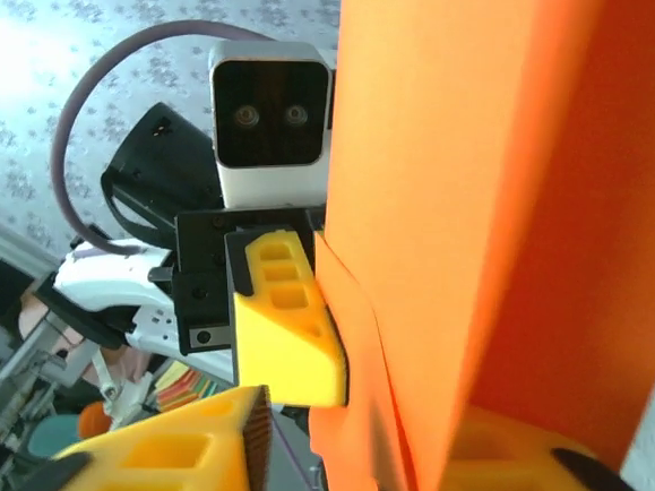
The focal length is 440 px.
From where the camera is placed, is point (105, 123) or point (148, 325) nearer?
point (148, 325)

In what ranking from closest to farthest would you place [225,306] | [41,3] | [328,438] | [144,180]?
1. [328,438]
2. [225,306]
3. [144,180]
4. [41,3]

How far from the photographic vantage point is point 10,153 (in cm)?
73.8

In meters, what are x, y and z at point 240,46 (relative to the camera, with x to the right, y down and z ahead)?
(-0.032, -0.072, 0.158)

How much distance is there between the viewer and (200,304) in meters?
0.186

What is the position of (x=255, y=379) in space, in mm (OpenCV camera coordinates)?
(-21, 40, 131)

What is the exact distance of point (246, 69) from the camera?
152mm

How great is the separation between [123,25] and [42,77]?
0.166 m

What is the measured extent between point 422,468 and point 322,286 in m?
0.076

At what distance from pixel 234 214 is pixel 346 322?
83 millimetres

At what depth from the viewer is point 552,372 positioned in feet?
0.229

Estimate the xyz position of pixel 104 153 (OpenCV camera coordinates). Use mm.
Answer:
(-369, -153, 715)

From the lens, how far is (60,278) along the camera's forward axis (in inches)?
16.68

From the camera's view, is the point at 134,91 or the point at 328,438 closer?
the point at 328,438

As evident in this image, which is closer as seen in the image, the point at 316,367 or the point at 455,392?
the point at 455,392

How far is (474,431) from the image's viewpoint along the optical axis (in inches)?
2.80

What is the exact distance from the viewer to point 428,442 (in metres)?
0.062

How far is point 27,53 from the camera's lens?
657 millimetres

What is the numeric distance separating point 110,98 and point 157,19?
0.144 m

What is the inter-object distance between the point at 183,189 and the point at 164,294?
0.444 ft

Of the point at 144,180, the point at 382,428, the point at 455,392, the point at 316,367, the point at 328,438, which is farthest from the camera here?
the point at 144,180

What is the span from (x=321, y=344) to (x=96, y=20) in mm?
713

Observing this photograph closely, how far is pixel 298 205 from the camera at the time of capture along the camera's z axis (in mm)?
190
